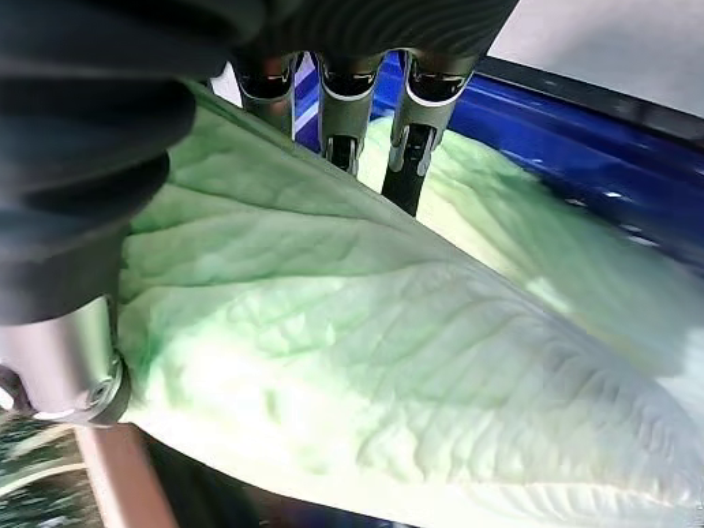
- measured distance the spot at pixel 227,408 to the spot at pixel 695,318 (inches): 8.8
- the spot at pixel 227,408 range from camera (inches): 3.3
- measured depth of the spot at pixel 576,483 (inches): 3.8
